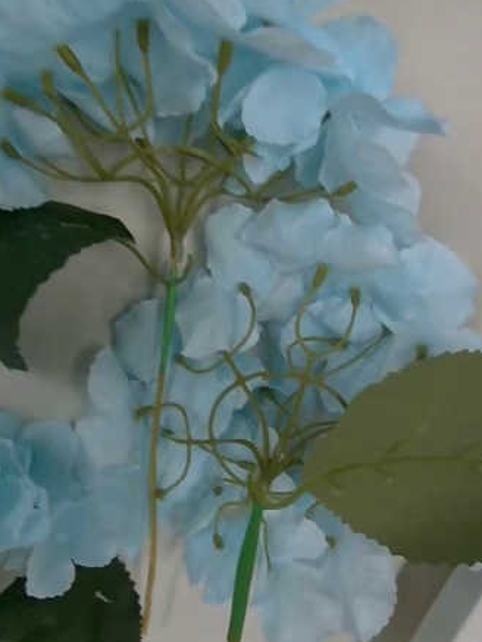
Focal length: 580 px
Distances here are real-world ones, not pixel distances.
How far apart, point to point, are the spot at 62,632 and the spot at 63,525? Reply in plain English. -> The spot at 63,525 lies at a distance from the spot at 62,632 of about 5.4 cm.
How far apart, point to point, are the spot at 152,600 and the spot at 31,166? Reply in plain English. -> The spot at 31,166 lies at a distance from the spot at 152,600 of about 20.6 cm.
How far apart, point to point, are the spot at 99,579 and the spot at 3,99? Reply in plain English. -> The spot at 3,99 lies at a distance from the spot at 99,579 of about 20.7 cm.
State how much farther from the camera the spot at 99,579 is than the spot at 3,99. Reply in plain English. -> Depth-wise, the spot at 99,579 exceeds the spot at 3,99 by 4.1 cm.
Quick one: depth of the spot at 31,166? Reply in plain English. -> From the look of it, the spot at 31,166 is 23.5 cm from the camera.
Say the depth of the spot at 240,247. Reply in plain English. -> The spot at 240,247 sits 22.7 cm from the camera.
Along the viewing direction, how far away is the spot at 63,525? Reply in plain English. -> Measured from the camera, the spot at 63,525 is 22.1 cm away.
